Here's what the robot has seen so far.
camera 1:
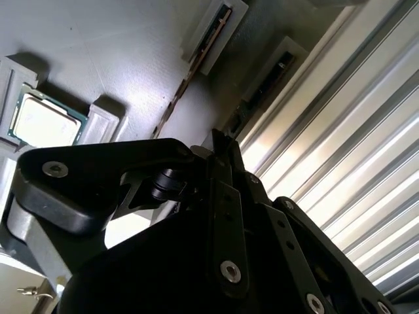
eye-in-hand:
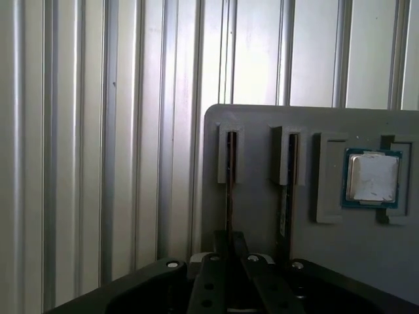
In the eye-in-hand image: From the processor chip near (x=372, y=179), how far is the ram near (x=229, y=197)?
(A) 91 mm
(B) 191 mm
A
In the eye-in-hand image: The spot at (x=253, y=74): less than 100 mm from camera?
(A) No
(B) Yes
A
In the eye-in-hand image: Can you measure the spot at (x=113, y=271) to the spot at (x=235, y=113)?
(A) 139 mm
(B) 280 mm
A
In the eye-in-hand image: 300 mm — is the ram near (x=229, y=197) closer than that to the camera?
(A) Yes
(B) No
A
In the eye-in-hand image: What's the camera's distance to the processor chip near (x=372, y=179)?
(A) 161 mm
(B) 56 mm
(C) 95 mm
A
